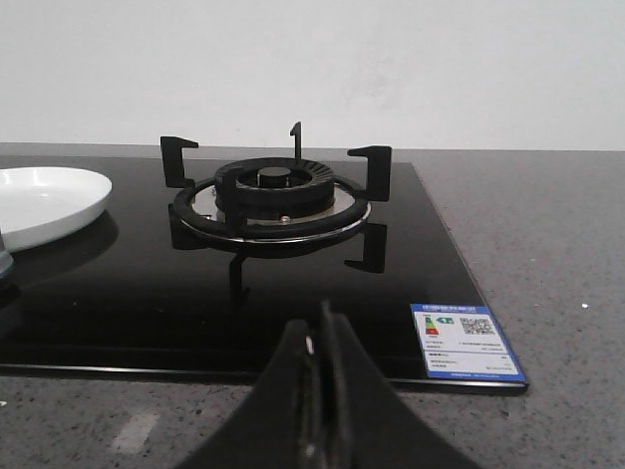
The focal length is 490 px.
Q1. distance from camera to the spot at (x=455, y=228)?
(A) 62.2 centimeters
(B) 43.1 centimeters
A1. (B) 43.1 centimeters

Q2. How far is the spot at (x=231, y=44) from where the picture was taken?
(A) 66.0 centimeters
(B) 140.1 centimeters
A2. (A) 66.0 centimeters

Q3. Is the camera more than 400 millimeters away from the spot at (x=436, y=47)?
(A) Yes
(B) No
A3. (A) Yes

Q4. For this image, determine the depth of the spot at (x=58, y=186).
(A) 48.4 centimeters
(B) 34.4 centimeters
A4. (A) 48.4 centimeters

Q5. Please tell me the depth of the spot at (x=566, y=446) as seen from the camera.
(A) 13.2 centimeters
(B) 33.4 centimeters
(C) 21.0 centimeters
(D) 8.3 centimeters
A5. (C) 21.0 centimeters

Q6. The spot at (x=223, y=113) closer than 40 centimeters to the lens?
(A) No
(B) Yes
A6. (A) No

